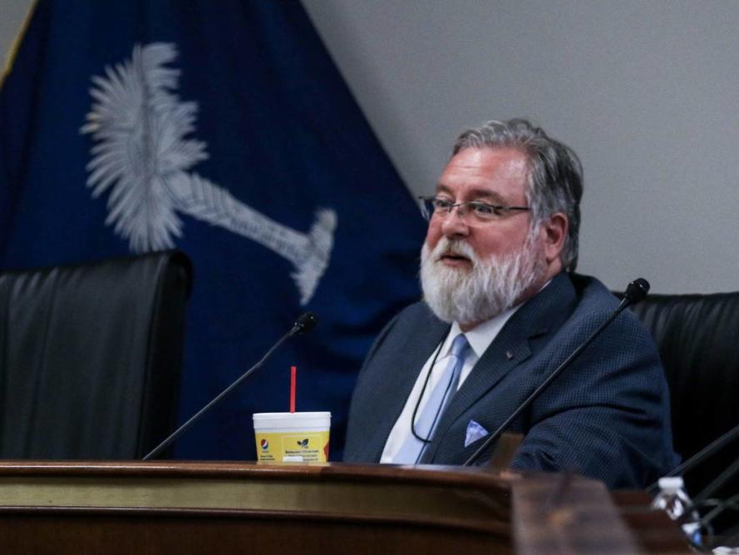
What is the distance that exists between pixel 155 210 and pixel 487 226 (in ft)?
5.64

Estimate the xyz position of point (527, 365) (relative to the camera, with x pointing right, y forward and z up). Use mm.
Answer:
(316, 5007, -176)

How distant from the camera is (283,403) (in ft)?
22.6

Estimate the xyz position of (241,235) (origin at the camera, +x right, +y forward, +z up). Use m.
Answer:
(-0.36, 6.96, 0.12)

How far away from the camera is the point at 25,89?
7086mm

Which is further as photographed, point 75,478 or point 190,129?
point 190,129

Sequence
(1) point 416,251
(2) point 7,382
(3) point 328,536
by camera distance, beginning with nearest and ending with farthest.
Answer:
1. (3) point 328,536
2. (2) point 7,382
3. (1) point 416,251

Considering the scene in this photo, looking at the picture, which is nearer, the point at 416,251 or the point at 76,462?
the point at 76,462

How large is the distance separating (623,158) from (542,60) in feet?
1.27

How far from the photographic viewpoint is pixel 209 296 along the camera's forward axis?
273 inches

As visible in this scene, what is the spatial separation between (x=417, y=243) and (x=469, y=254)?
52.0 inches

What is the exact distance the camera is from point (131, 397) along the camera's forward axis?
17.9 feet

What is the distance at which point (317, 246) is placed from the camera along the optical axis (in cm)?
695

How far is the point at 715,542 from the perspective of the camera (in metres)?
2.68

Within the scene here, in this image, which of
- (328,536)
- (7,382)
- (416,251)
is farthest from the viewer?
(416,251)

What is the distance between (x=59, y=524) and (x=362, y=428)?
7.82 feet

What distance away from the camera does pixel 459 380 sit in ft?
17.6

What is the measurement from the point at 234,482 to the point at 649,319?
2.39 metres

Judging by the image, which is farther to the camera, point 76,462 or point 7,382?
point 7,382

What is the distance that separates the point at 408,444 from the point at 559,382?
0.53 meters

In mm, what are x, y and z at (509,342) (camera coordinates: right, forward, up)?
(291, 5186, -134)

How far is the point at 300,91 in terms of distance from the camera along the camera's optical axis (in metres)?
6.91

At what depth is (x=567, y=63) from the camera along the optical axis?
6705 mm
